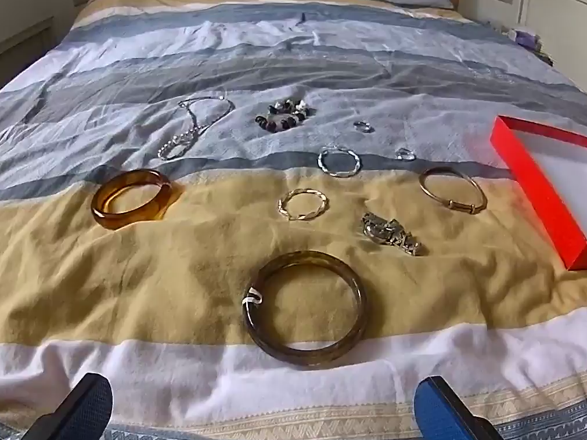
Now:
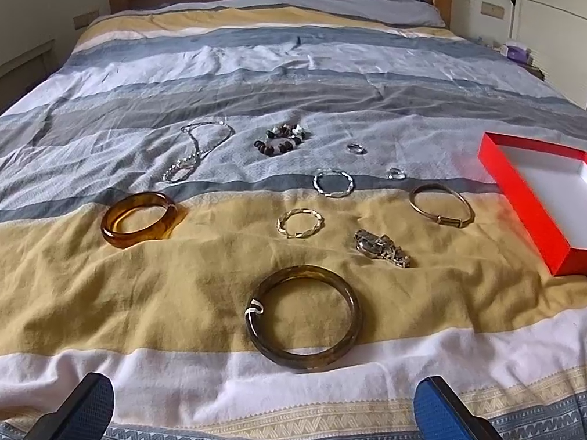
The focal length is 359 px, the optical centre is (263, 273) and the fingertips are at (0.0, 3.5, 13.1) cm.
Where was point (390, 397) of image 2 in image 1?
[398, 400]
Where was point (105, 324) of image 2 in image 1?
[93, 312]
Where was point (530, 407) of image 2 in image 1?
[542, 412]
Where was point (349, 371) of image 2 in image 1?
[354, 370]
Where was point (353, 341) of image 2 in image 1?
[359, 336]
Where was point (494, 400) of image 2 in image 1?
[507, 404]
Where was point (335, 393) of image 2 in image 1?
[339, 394]
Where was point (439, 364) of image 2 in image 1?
[451, 364]
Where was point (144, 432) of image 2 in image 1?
[132, 433]
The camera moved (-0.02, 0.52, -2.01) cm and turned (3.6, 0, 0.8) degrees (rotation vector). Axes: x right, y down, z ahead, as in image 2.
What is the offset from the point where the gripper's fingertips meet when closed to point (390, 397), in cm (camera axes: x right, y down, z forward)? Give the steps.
In image 1: (398, 400)
Lens distortion: large, but it has little effect on this depth
Without the rotation = (398, 400) rotated by (-3.6, 0, -0.8) degrees = (403, 424)
Shift in y = 424 − 397 = 27 px
Pixels from centre = 424 − 273 = 151 px
Depth = (focal length × move down − pixels from centre × move ahead) / shift = (359 × 0.52 − 151 × (-2.01)) / 27 = (186.68 − (-303.51)) / 27 = 490.19 / 27 = 18.2 cm
Right of the camera ≈ 7.1 cm
Down from the camera ≈ 6.9 cm
From the fingertips = (right, down, depth) − fingertips = (7.1, 6.9, 18.2) − (0.0, 3.5, 13.1) = (7.1, 3.4, 5.1) cm
Would closing now pinch that exact spot? no
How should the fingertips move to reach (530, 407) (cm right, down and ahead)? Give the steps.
In image 1: (542, 412)
Lens distortion: too large to triangulate
Depth ≈ 17.2 cm
Right of the camera ≈ 17.3 cm
Down from the camera ≈ 8.7 cm
From the fingertips = (right, down, depth) − fingertips = (17.3, 8.7, 17.2) − (0.0, 3.5, 13.1) = (17.3, 5.2, 4.1) cm
Would closing now pinch that exact spot? no
